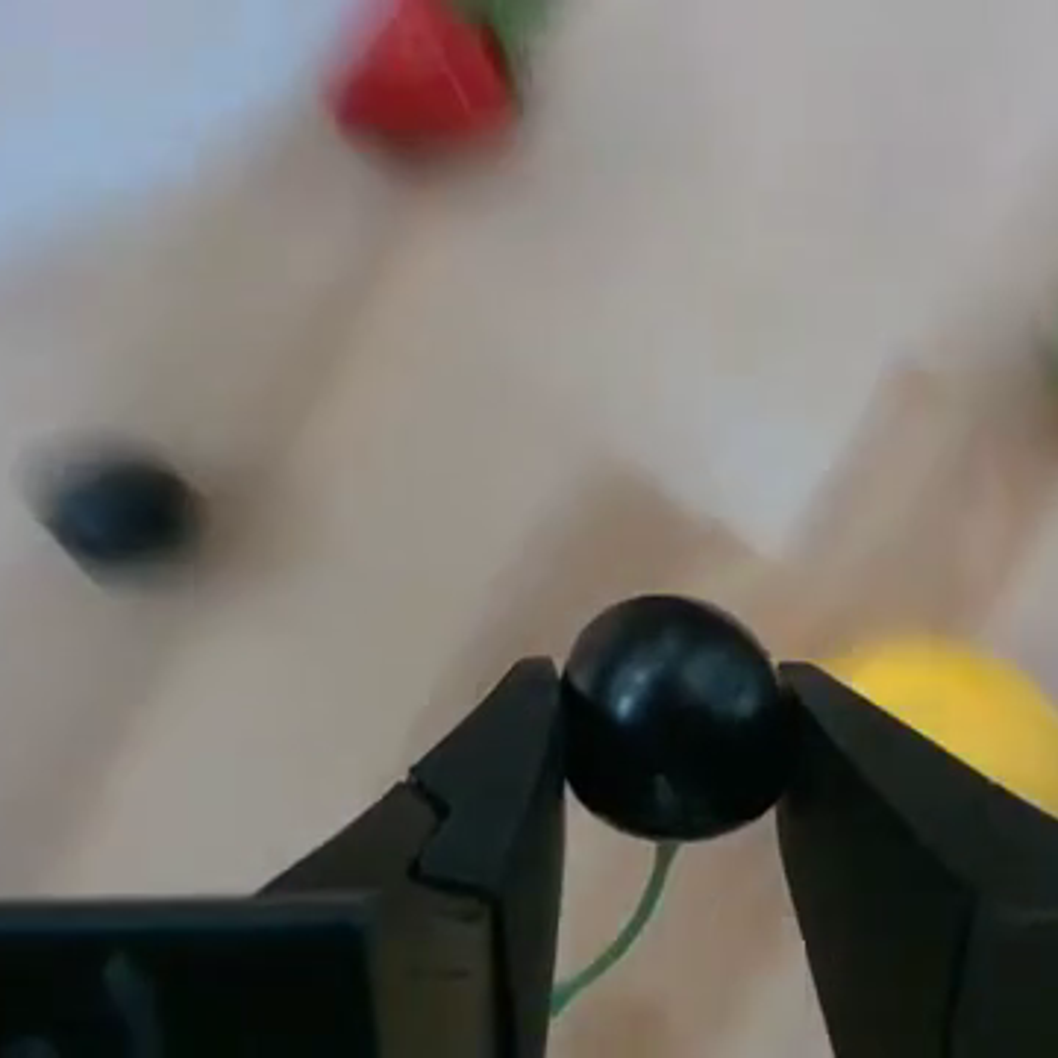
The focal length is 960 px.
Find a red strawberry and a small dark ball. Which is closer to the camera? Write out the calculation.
Red strawberry: pixel (424, 92), depth ≈ 16.7 cm
Small dark ball: pixel (677, 706), depth ≈ 9.4 cm
Compare the depths: 9.4 < 16.7
Closer: small dark ball
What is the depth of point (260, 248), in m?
0.19
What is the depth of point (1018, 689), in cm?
18.2
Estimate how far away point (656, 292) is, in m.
0.20
